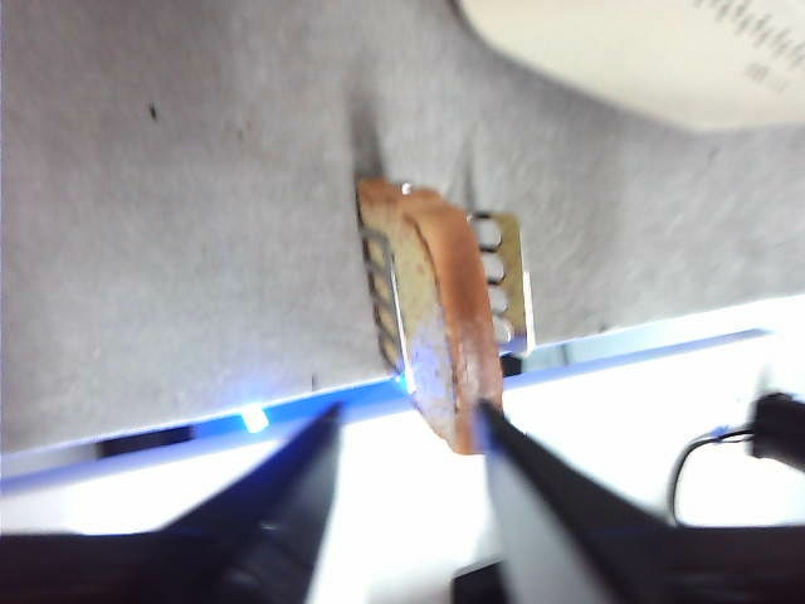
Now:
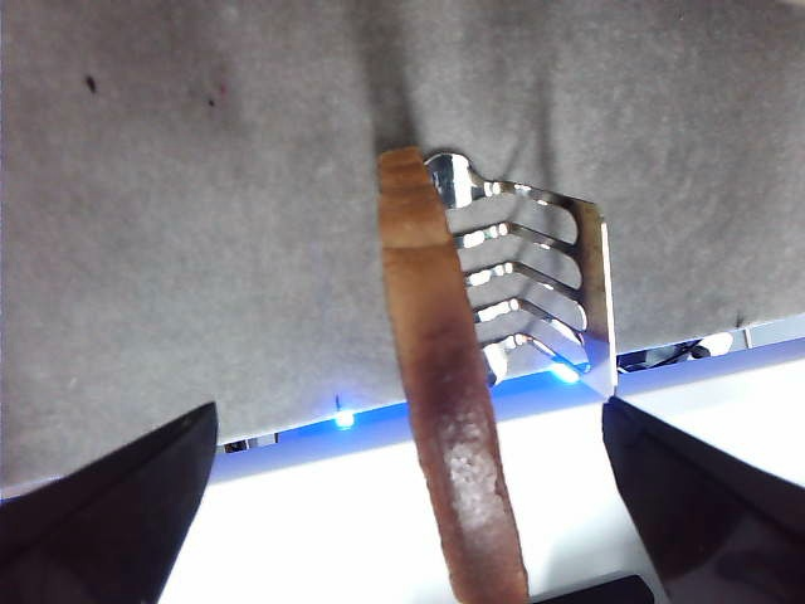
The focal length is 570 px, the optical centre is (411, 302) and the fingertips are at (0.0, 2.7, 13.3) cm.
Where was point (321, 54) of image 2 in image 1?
[321, 108]
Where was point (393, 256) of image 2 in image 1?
[418, 211]
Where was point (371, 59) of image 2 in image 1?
[355, 116]
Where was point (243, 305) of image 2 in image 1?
[247, 292]
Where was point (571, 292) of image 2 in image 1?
[496, 282]
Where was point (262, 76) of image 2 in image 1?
[279, 119]
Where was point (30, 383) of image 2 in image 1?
[60, 351]
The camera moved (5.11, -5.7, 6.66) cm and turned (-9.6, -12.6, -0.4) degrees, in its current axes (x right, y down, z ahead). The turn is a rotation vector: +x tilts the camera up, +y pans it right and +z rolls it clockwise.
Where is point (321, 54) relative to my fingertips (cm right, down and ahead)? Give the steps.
Match in image 1: (321, 108)
Lens distortion: small
With the camera's turn undone = (321, 108) rotated by (9.6, 12.6, 0.4) degrees = (447, -4)
Disparity in x = 447 - 321 = 126 px
Pixels from centre = 447 - 411 = 36 px
Depth = (focal length × move right - pixels from centre × move ahead) / disparity = (570 × 5.11 - 36 × 6.66) / 126 = (2912.7 - 239.76) / 126 = 2672.94 / 126 = 21.2 cm
Right of the camera = (x - centre x) × depth / focal length = (321 - 411) × 21.2 / 570 = -3.3 cm
Down from the camera = (y - centre y) × depth / focal length = (54 - 302) × 21.2 / 570 = -9.2 cm
From the fingertips = (right, down, depth) - fingertips = (-3.3, -9.2, 21.2) - (0.0, 2.7, 13.3) = (-3.3, -11.9, 7.9) cm
Between the fingers? no
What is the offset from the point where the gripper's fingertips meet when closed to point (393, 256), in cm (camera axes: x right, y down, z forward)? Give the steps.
Match in image 1: (418, 211)
Lens distortion: small
With the camera's turn undone = (418, 211) rotated by (9.6, 12.6, 0.4) degrees = (550, 105)
Disparity in x = 550 - 393 = 157 px
Pixels from centre = 550 - 411 = 139 px
Depth = (focal length × move right - pixels from centre × move ahead) / disparity = (570 × 5.11 - 139 × 6.66) / 157 = (2912.7 - 925.74) / 157 = 1986.96 / 157 = 12.7 cm
Right of the camera = (x - centre x) × depth / focal length = (393 - 411) × 12.7 / 570 = -0.4 cm
Down from the camera = (y - centre y) × depth / focal length = (256 - 302) × 12.7 / 570 = -1.0 cm
From the fingertips = (right, down, depth) - fingertips = (-0.4, -1.0, 12.7) - (0.0, 2.7, 13.3) = (-0.4, -3.7, -0.6) cm
Between the fingers? no
